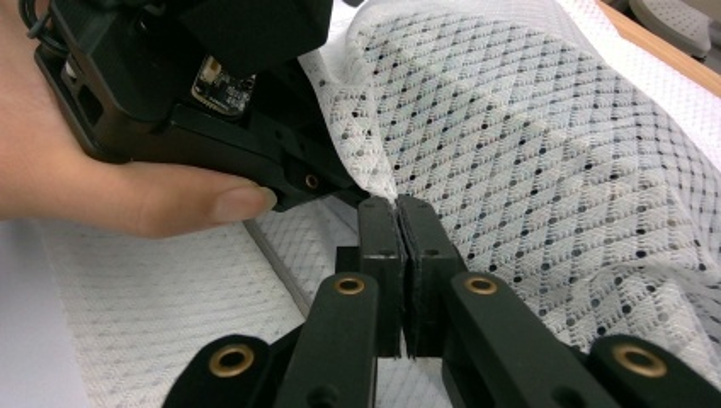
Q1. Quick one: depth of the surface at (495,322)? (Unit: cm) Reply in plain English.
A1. Looking through the camera, the surface at (495,322) is about 7.3 cm away.

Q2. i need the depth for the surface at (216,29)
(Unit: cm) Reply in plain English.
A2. From the lens, the surface at (216,29) is about 7.8 cm away.

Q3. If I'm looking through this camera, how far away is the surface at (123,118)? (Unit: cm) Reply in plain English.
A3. The surface at (123,118) is at a depth of 7.5 cm.

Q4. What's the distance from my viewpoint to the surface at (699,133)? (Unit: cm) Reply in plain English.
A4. The camera sees the surface at (699,133) at a depth of 28.5 cm.

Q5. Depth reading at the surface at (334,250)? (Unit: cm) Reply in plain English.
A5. The surface at (334,250) appears at a camera distance of 19.0 cm.

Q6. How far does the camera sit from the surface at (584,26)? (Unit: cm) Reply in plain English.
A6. The distance between the lens and the surface at (584,26) is 34.0 cm.

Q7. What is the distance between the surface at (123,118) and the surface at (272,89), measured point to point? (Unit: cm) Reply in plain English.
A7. Measured point to point, the surface at (123,118) and the surface at (272,89) are 5.8 cm apart.

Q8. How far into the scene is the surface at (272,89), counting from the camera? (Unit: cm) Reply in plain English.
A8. Seen from the camera, the surface at (272,89) lies at a depth of 12.5 cm.

